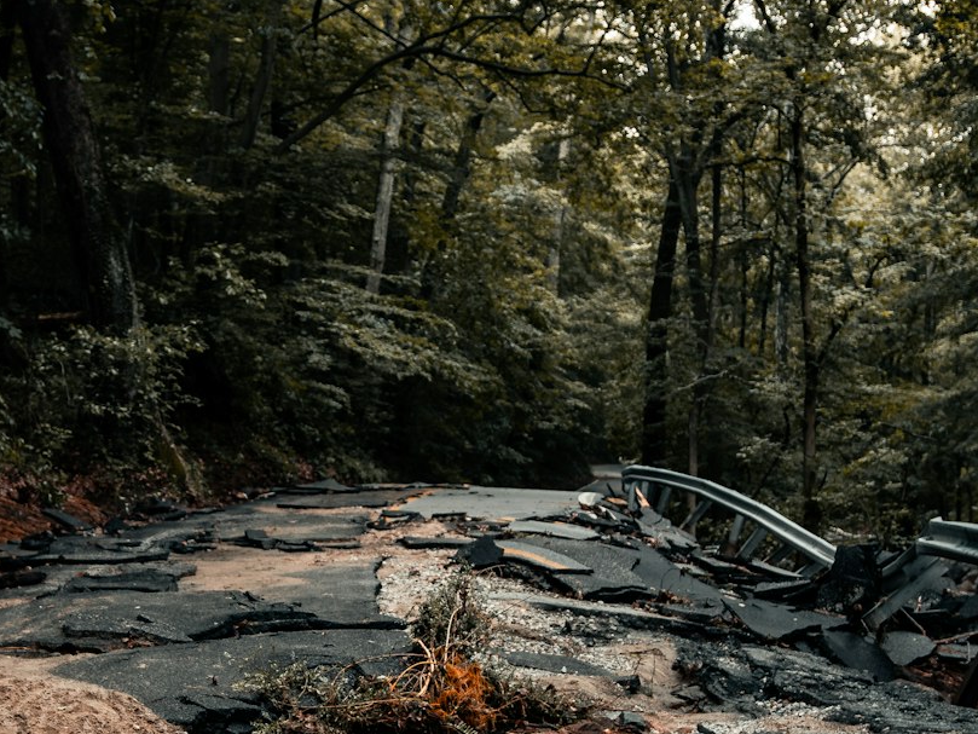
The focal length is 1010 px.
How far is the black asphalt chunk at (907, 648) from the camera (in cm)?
639.8
